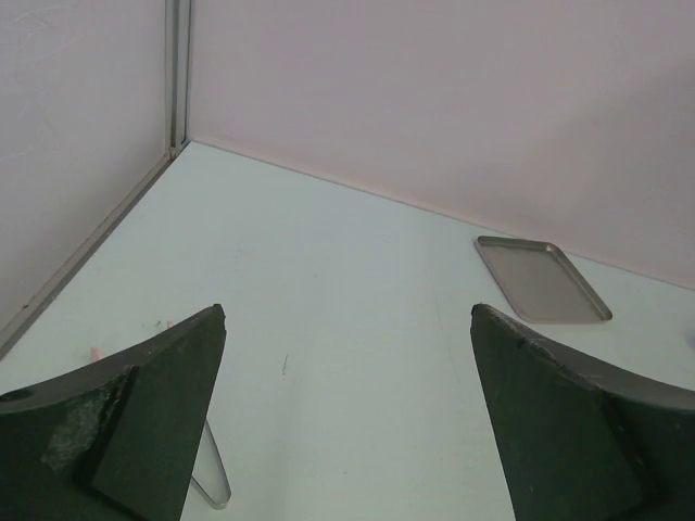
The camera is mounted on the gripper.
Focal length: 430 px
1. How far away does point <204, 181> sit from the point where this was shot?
25.3 inches.
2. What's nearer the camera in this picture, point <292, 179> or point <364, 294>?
Point <364, 294>.
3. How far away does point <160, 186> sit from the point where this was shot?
23.8 inches.
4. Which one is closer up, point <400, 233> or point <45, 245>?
Point <45, 245>.
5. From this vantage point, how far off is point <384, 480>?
15.3 inches.
